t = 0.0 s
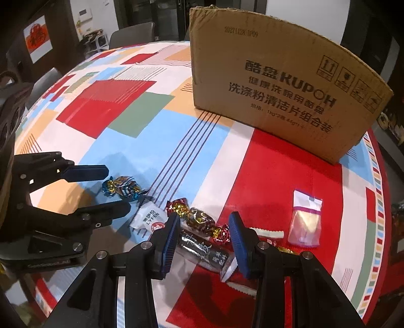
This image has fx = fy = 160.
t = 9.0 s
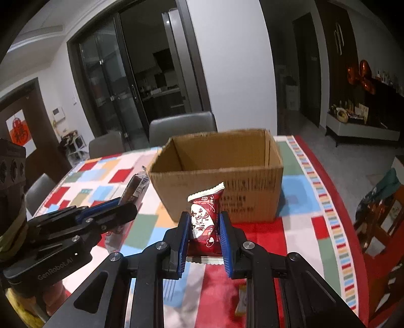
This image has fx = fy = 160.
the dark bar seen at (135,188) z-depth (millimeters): 133
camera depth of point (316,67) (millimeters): 1585
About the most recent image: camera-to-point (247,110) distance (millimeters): 1258
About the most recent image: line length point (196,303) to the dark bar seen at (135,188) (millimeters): 226
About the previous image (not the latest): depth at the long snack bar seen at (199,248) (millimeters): 118
